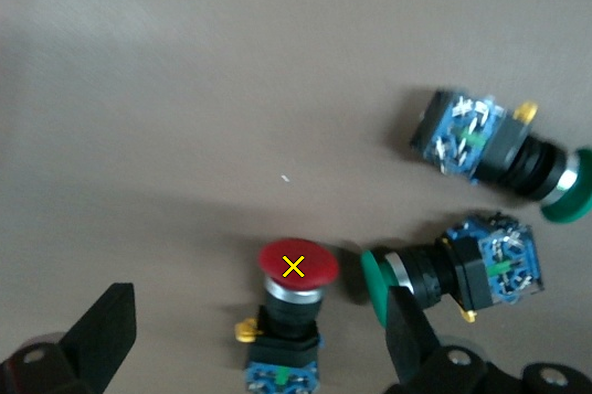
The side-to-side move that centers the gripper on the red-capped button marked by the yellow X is 1.2 centimetres right.
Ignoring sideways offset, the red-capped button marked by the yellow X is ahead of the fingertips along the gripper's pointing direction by 3.7 centimetres.
